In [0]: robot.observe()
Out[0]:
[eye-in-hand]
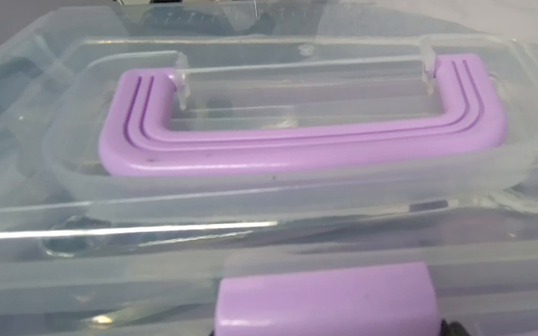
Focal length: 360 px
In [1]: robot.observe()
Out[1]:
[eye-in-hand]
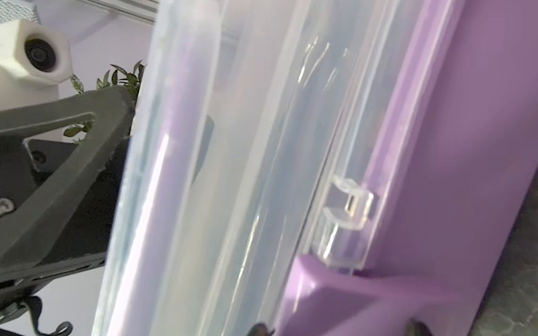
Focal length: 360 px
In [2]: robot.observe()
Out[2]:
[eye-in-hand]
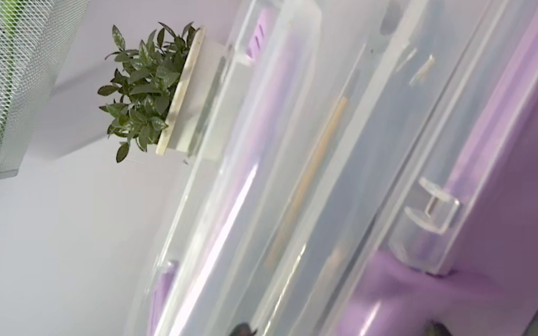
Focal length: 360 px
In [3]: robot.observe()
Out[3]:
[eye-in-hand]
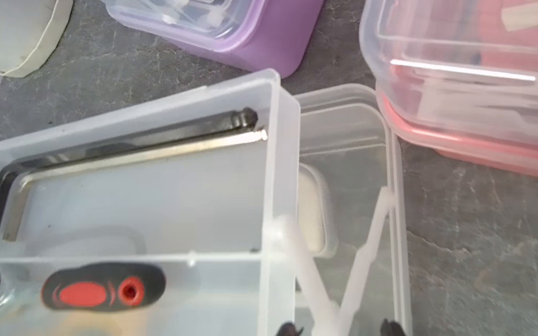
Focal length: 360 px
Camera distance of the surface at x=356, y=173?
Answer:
23.8 centimetres
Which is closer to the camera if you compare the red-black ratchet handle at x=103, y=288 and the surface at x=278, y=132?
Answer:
The surface at x=278, y=132
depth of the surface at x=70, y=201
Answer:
22.2 centimetres
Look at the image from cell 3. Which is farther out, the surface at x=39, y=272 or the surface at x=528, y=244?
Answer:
The surface at x=39, y=272
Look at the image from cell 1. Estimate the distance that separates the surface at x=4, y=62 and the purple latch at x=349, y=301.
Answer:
21.2 centimetres
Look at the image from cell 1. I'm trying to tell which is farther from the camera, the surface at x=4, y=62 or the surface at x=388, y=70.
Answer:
The surface at x=4, y=62
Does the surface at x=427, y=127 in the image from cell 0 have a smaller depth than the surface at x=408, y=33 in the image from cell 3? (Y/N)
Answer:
Y
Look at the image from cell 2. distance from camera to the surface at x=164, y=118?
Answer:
43.9 centimetres
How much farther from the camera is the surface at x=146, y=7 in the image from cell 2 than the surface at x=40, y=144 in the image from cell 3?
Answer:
38.1 centimetres
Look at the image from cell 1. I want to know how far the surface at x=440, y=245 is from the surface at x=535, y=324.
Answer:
4.3 centimetres
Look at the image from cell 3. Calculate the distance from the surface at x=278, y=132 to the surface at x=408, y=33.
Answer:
5.8 centimetres
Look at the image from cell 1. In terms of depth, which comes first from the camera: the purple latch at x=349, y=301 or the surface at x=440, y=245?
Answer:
The purple latch at x=349, y=301
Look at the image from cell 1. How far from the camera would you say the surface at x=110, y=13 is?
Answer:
72.5 centimetres
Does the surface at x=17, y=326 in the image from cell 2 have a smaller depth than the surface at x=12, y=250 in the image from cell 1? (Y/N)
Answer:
N
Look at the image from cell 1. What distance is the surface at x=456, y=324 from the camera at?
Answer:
12.2 centimetres
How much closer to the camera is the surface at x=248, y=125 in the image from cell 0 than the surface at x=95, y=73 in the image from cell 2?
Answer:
45.9 centimetres
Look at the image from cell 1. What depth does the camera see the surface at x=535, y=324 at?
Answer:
10.8 centimetres
